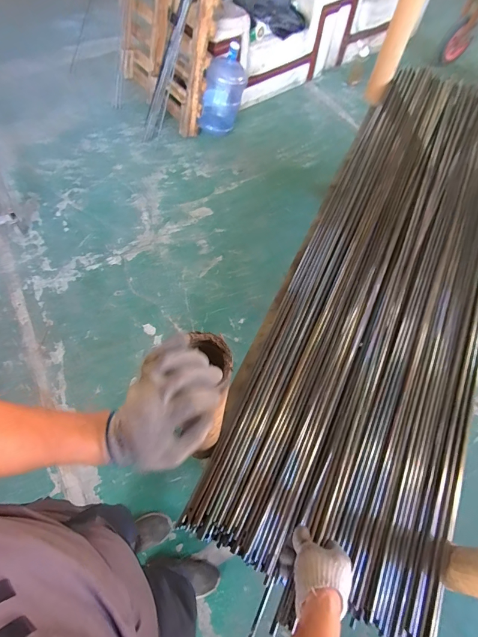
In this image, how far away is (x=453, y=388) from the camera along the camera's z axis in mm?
909

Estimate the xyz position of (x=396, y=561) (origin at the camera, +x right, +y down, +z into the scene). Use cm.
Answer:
(32.5, 51.1, 68.9)

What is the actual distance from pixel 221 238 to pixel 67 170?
1094 millimetres

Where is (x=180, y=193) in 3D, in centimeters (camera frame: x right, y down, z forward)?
(-38.6, -77.7, 218.3)

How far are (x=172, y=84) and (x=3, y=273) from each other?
1.527 metres

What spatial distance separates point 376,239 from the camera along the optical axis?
1117 millimetres

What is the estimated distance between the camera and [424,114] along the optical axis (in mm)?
1476

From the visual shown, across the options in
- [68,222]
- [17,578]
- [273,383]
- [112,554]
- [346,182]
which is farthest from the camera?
[68,222]

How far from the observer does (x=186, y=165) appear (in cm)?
224.9

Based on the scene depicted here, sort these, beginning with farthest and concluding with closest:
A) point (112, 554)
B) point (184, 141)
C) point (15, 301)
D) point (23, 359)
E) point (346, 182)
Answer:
point (184, 141)
point (15, 301)
point (23, 359)
point (346, 182)
point (112, 554)

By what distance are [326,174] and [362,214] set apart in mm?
1237

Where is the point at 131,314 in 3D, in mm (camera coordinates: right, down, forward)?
(-533, -14, 1613)

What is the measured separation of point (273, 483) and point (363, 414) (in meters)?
0.295

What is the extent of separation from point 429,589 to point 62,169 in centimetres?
252.9

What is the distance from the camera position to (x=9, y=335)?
1.566m

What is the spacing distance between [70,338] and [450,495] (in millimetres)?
1568

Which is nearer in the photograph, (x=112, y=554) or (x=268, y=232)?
(x=112, y=554)

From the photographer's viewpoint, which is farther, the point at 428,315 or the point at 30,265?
the point at 30,265

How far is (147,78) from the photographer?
2400 millimetres

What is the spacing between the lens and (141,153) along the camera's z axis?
222.9 cm

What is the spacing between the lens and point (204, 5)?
6.149 ft

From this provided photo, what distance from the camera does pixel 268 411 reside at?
81.7cm
